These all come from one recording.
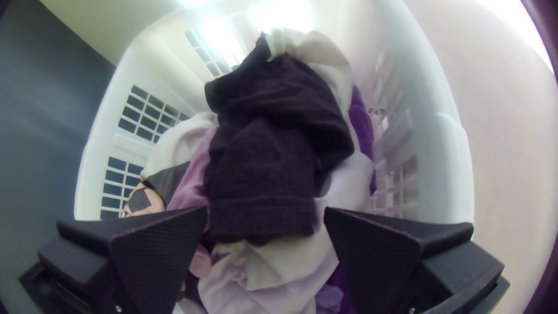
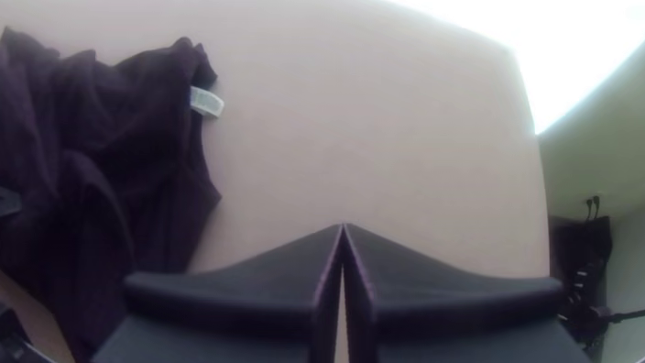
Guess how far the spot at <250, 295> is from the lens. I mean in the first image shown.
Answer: about 15.7cm
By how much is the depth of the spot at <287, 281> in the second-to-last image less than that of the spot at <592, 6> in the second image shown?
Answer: 17.2cm
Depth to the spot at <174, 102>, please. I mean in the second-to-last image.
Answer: about 35.5cm
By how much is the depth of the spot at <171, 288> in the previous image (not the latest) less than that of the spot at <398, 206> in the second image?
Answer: 15.7cm
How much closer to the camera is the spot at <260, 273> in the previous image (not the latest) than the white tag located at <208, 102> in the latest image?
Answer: 7.9cm
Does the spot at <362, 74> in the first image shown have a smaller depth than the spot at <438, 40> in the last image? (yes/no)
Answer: yes
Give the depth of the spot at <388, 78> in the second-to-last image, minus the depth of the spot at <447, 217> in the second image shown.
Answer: -6.1cm
